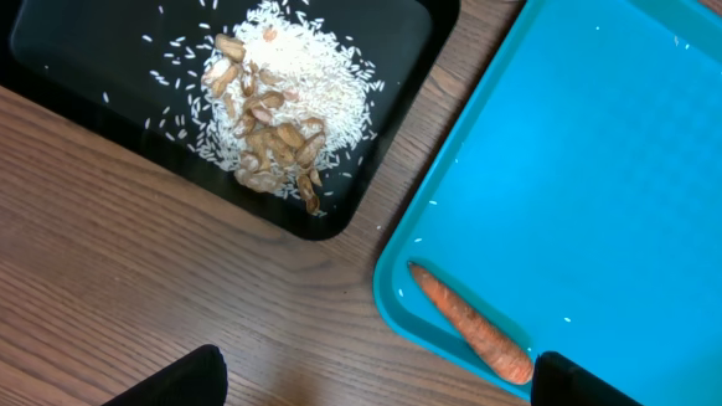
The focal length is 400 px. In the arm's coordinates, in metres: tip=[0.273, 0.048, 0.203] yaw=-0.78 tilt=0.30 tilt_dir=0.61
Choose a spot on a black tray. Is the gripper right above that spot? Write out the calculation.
Black tray: pixel (57, 75)
Spot straight below the gripper: (364, 224)
Gap right in the picture ~ -0.209 m
Gap up in the picture ~ 0.105 m
Picture right, in the arm's axes = (cos(yaw), sin(yaw)) = (cos(-0.78), sin(-0.78)) = (0.711, -0.703)
Picture up, in the arm's axes = (-sin(yaw), cos(yaw)) = (0.703, 0.711)
Move = gap right * picture right + gap up * picture up = -0.209 * (0.711, -0.703) + 0.105 * (0.703, 0.711) = (-0.075, 0.222) m
Goal = tip + move = (0.273, 0.048) + (-0.075, 0.222) = (0.198, 0.270) m
Distance to move = sqrt((-0.075)**2 + 0.222**2) = 0.234 m
Lined up (within 0.02 m)? 0.234 >= 0.02, so no
